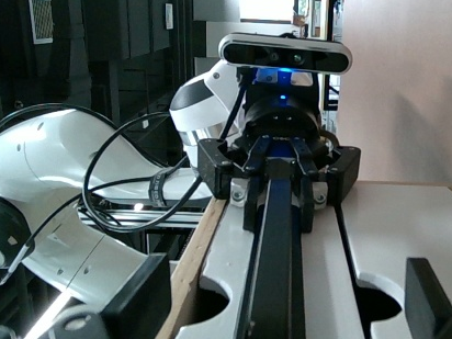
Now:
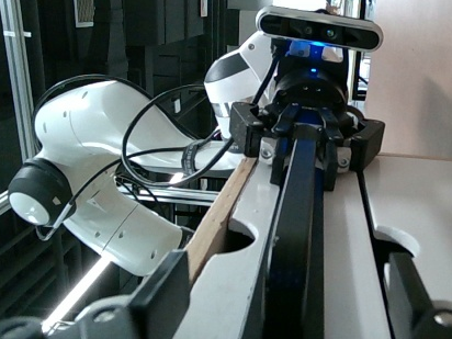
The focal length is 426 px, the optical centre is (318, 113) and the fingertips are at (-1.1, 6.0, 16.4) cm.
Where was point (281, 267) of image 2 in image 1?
out of view
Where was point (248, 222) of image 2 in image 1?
[221, 279]
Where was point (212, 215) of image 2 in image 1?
[180, 274]
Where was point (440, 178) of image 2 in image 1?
[420, 207]
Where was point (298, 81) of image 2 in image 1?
[268, 111]
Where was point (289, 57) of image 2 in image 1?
[256, 84]
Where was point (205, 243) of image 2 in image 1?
[173, 311]
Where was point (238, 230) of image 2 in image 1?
[210, 288]
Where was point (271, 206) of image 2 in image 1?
[245, 258]
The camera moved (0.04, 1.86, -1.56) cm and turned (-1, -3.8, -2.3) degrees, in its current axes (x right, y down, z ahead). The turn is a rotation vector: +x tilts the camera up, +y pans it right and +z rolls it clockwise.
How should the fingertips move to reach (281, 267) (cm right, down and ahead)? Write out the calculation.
Match in image 1: out of view, so can't triangulate
Depth by eye ≈ 14.9 cm
Right of the camera = (x - centre x) · depth / focal length = (281 - 318) · 14.9 / 426 = -1.3 cm
Down from the camera = (y - centre y) · depth / focal length = (267 - 113) · 14.9 / 426 = 5.4 cm
Offset = (right, down, depth) - fingertips = (-1.3, 5.4, 14.9) - (-1.1, 6.0, 16.4) = (-0.2, -0.6, -1.5) cm
Between the fingers? yes
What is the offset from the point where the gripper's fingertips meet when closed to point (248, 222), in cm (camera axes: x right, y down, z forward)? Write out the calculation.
Match in image 1: (221, 279)
Lens distortion: small
Without the rotation = (221, 279) rotated by (1, 3.8, 2.3) degrees = (245, 265)
Shift in y = 265 - 222 = 43 px
Pixels from centre = 265 - 113 = 152 px
Depth = (focal length · move down - pixels from centre · move ahead) / shift = (426 · 1.86 - 152 · (-1.56)) / 43 = (792.36 - (-237.12)) / 43 = 1029.48 / 43 = 23.9 cm
Right of the camera = (x - centre x) · depth / focal length = (248 - 318) · 23.9 / 426 = -3.9 cm
Down from the camera = (y - centre y) · depth / focal length = (222 - 113) · 23.9 / 426 = 6.1 cm
Offset = (right, down, depth) - fingertips = (-3.9, 6.1, 23.9) - (-1.1, 6.0, 16.4) = (-2.8, 0.1, 7.5) cm
Between the fingers? no
